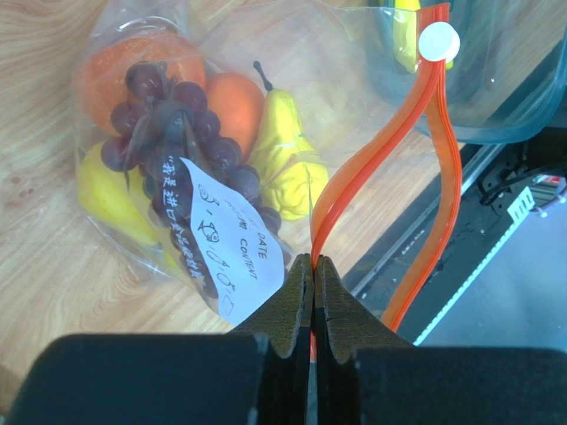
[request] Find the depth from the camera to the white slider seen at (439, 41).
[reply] 12.0 cm
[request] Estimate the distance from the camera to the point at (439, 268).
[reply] 47.6 cm
